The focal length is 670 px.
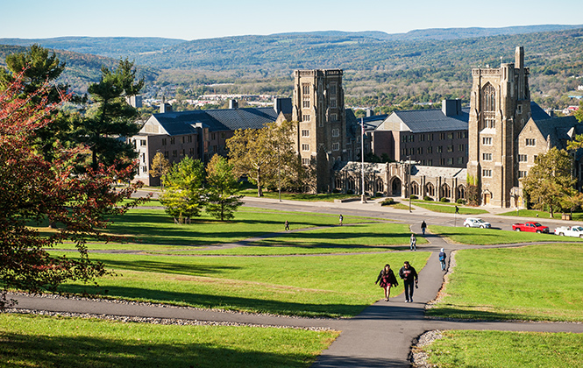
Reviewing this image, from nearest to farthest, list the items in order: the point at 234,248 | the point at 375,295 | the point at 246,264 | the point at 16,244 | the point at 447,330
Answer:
1. the point at 16,244
2. the point at 447,330
3. the point at 375,295
4. the point at 246,264
5. the point at 234,248

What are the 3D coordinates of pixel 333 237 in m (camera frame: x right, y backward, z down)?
(4.22, -66.88, 5.40)

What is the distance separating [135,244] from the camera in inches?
2169

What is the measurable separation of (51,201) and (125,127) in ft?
169

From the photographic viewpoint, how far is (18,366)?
736 inches

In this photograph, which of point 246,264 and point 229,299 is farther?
point 246,264

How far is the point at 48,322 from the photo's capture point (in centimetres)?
2406

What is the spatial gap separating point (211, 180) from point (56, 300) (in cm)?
5214

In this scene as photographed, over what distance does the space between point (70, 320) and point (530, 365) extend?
16453 millimetres

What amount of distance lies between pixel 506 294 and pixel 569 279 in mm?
8377

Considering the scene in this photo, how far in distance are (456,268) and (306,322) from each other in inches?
888

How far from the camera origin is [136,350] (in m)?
21.4

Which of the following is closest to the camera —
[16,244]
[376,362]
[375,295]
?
[16,244]

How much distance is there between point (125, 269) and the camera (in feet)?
131

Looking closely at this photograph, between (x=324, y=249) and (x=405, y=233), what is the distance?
50.5ft

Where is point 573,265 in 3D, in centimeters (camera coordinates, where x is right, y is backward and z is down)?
(2154, -5091, 625)

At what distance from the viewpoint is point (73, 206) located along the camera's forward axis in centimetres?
1959

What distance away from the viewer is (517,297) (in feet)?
124

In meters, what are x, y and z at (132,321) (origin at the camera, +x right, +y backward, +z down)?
(-6.17, -25.94, 5.33)

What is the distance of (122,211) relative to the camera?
21750 millimetres

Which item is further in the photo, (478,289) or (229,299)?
(478,289)

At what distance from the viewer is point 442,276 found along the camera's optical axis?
43.6 m
